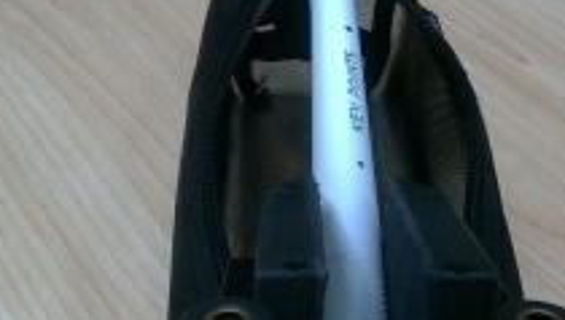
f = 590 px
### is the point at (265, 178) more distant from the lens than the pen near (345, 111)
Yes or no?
yes

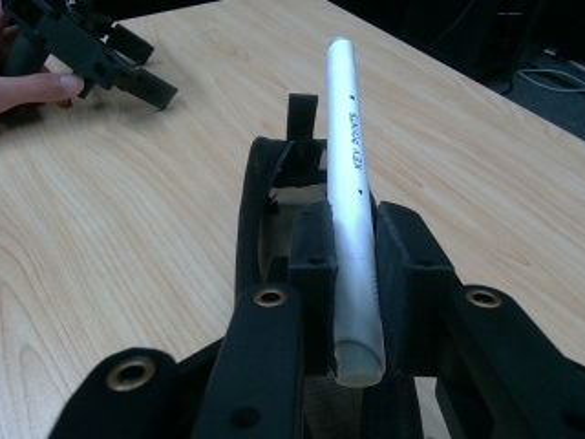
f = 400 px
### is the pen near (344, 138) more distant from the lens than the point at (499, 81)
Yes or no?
no

